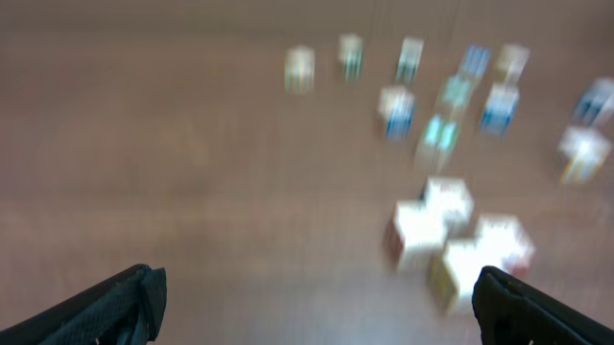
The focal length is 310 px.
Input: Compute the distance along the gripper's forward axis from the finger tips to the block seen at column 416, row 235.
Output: Along the tool axis, the block seen at column 416, row 235 sits beyond the tool tip by 106 millimetres.
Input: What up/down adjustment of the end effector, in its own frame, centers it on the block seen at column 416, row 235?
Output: In the end effector's frame, the vertical correction needed to align with the block seen at column 416, row 235 is 63 millimetres down.
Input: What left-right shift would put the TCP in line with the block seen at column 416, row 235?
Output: The sideways correction needed to align the end effector with the block seen at column 416, row 235 is 77 millimetres to the right.
